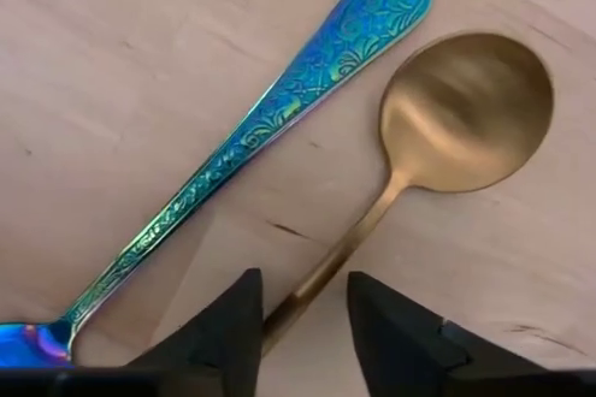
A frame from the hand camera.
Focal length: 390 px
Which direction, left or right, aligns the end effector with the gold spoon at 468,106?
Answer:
right
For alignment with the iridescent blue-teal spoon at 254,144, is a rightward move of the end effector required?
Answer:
no
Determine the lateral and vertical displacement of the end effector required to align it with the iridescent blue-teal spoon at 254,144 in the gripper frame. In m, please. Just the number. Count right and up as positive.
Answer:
-0.016, 0.038
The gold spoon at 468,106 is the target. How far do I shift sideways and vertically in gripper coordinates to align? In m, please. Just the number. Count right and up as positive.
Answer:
0.038, 0.048
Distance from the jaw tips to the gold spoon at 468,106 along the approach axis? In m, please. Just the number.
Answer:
0.005
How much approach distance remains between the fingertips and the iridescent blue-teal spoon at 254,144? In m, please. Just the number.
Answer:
0.005
